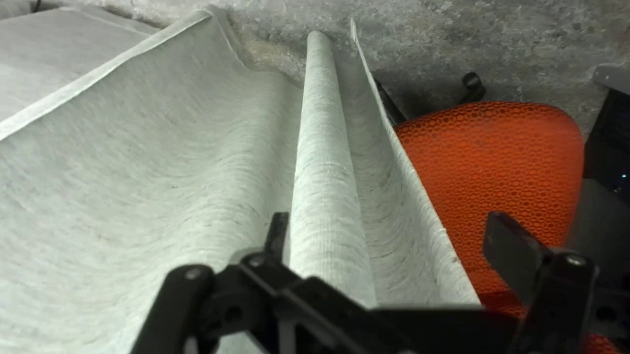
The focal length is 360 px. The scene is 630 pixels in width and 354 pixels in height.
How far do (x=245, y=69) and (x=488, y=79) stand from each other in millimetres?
800

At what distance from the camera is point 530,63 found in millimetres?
1178

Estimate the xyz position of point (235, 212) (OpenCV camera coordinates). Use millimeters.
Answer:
(-89, 36, 387)

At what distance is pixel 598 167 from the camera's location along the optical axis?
1.212 m

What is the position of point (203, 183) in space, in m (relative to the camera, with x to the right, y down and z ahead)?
(-0.148, 0.007, 0.464)

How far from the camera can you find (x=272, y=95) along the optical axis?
855 millimetres

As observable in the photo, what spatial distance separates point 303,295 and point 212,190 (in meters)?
0.361

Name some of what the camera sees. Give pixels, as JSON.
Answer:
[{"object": "orange mesh chair", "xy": [497, 167]}]

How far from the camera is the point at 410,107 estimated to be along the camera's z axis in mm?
1280

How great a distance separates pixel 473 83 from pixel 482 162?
489mm

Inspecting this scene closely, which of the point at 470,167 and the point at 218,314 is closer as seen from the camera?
the point at 218,314

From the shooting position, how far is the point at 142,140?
522 mm

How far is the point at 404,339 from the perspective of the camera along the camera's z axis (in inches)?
2.92

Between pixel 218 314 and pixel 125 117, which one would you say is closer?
pixel 218 314

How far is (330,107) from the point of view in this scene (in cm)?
45.7

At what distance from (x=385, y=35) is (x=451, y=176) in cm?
59.2

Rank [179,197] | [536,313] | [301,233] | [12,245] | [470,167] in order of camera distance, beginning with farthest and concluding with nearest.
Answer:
1. [470,167]
2. [179,197]
3. [12,245]
4. [301,233]
5. [536,313]

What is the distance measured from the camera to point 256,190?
440 millimetres
